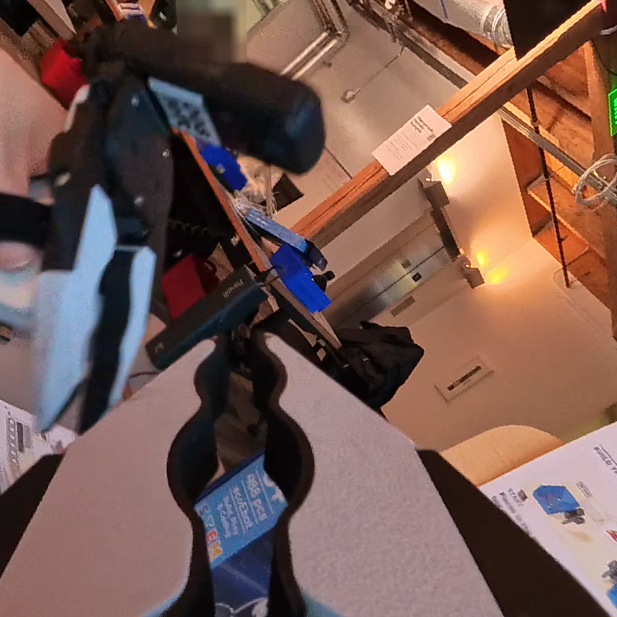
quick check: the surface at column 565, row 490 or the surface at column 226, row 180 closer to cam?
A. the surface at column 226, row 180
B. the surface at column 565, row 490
B.

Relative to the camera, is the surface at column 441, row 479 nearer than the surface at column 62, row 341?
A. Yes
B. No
A.

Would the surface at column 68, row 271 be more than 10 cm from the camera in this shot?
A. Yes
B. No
A.

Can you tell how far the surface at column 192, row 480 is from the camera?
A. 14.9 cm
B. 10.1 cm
B.

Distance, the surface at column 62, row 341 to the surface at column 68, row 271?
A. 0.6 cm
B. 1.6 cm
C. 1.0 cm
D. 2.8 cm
D.

